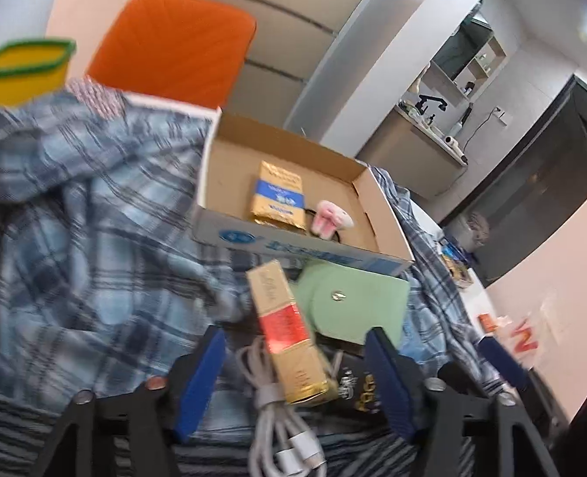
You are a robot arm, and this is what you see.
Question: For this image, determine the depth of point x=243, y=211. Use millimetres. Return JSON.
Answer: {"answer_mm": 260}

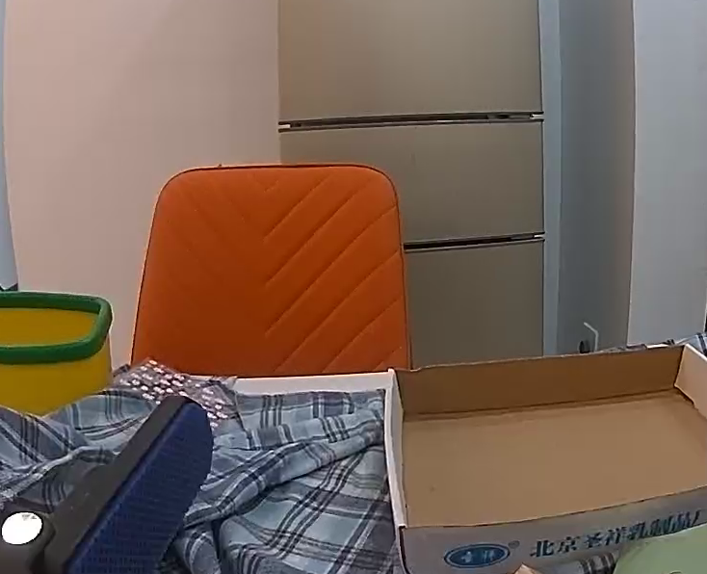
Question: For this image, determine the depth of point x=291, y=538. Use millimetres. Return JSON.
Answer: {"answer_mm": 317}

